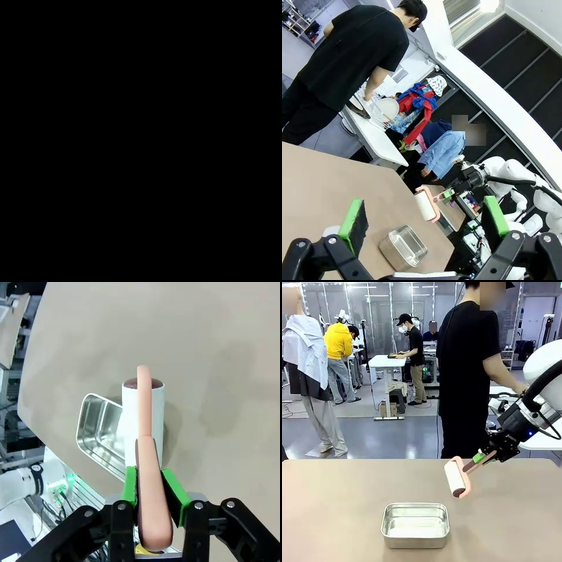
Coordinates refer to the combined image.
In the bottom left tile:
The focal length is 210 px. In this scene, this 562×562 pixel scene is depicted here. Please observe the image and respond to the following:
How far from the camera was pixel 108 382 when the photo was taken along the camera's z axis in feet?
1.493

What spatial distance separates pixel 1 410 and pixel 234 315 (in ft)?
5.332

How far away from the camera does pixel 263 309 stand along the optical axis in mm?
257

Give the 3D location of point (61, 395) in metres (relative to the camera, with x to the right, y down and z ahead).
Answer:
(-0.223, -0.077, 0.569)

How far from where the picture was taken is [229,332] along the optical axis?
0.296m

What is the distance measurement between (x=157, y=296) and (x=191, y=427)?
0.267 meters

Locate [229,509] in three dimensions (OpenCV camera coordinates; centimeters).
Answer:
(4.6, 4.6, 9.7)

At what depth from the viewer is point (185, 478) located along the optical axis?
35.9 cm

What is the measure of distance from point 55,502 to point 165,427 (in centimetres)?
65.8

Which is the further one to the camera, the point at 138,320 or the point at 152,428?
the point at 138,320

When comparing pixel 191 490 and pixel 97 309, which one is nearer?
pixel 191 490

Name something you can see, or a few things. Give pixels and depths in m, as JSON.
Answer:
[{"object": "small shiny steel rectangular tin", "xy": [100, 430], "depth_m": 0.473}]

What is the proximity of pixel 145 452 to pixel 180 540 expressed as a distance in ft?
1.005

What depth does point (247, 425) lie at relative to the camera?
29.2 cm

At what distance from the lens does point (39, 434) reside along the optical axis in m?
0.666

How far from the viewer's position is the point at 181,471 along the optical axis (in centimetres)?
36.3

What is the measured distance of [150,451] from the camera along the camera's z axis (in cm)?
15.8

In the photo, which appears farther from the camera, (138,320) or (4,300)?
(4,300)
